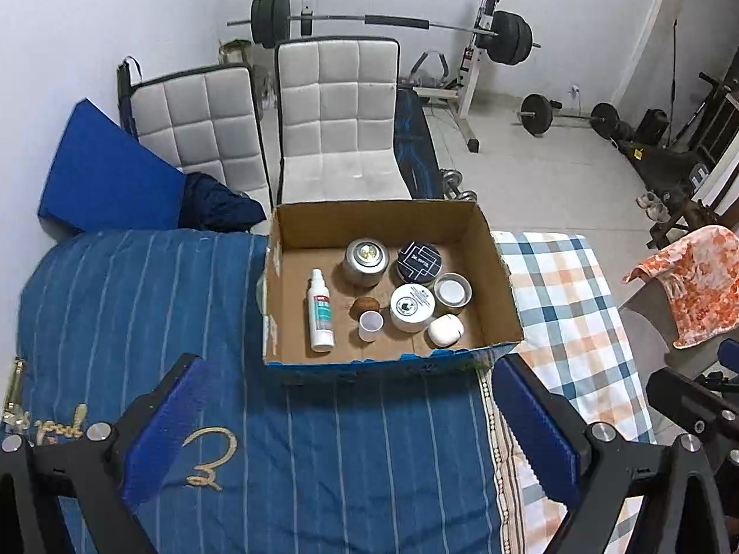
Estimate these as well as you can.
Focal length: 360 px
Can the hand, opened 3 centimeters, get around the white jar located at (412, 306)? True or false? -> false
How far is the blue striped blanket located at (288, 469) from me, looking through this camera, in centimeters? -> 40 centimeters
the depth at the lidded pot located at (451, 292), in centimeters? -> 54 centimeters
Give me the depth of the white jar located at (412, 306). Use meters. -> 0.51 meters
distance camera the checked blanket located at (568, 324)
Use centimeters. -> 54 centimeters
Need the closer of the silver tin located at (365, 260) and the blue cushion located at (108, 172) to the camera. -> the silver tin
